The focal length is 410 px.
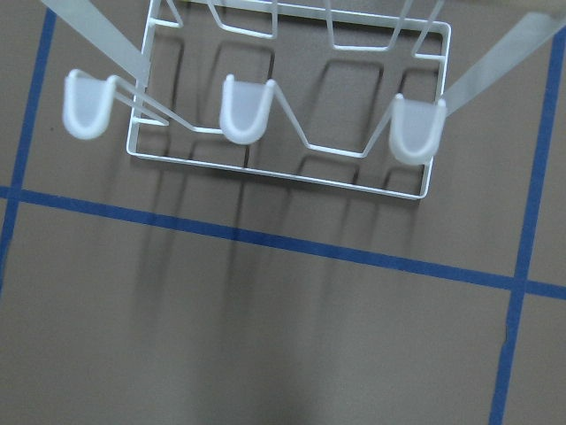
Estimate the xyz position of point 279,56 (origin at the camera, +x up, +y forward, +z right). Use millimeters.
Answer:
(121, 319, -4)

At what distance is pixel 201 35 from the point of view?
320mm

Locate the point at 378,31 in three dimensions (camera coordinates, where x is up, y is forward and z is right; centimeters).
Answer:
(13.9, 31.7, 7.4)

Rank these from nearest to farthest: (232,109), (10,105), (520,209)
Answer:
(232,109) < (520,209) < (10,105)

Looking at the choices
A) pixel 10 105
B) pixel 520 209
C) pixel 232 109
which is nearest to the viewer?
pixel 232 109

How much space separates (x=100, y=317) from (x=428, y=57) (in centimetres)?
32.5

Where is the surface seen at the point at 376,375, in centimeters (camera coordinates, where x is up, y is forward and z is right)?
(-12.5, 31.0, 7.0)

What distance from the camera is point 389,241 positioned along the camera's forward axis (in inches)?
12.30

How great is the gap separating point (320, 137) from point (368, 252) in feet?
0.314

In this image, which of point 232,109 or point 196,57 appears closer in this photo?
point 232,109

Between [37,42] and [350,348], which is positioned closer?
[350,348]

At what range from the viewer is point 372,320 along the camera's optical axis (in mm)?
311

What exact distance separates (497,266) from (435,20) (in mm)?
193

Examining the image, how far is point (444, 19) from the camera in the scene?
31.5 cm

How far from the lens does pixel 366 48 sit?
1.035ft

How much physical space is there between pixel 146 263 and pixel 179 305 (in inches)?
1.66

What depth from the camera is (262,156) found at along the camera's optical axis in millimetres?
317

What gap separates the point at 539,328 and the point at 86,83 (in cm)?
33.5

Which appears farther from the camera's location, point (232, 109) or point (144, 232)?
point (144, 232)

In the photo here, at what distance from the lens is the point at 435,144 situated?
0.518 feet

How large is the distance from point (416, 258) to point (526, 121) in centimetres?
13.2

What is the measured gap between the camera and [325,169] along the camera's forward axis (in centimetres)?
31.4

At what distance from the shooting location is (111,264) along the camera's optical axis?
0.324m
